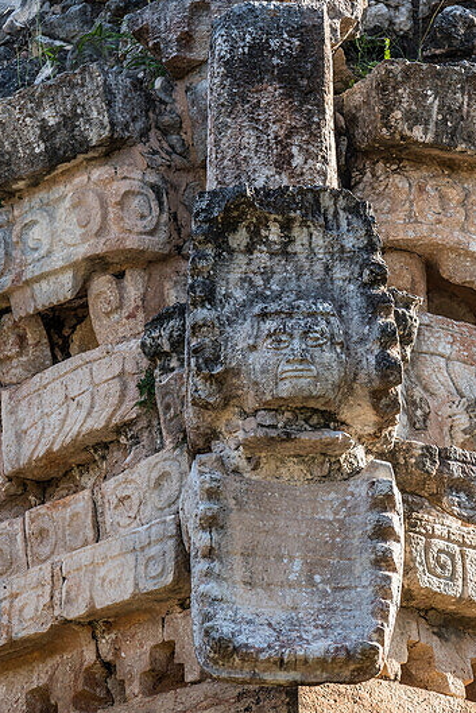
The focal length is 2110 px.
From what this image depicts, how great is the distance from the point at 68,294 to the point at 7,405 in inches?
19.1

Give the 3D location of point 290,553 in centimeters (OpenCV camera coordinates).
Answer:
(16, 60, 637)

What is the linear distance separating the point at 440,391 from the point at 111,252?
126cm

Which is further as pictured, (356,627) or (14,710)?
(14,710)

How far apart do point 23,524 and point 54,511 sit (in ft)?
0.57

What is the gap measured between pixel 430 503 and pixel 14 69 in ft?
9.21

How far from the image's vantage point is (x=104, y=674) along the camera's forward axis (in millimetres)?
7099

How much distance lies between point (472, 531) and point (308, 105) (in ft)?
5.01

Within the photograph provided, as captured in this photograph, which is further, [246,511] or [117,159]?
[117,159]

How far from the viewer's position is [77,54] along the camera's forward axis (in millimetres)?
8166

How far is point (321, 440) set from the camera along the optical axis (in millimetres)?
6459

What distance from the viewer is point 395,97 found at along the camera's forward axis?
7471mm

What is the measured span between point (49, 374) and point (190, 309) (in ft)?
3.92

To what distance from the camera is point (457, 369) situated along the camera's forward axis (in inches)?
289

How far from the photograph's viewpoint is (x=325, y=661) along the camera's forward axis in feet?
20.1

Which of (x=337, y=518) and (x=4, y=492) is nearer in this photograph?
(x=337, y=518)

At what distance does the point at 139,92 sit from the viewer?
7.66m

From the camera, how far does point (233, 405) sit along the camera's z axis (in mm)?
6508

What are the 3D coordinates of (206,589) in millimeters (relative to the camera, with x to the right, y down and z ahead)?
(-92, 692, 6233)

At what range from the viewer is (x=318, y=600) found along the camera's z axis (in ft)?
20.6

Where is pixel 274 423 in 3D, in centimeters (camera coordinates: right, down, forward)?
(11, 21, 646)
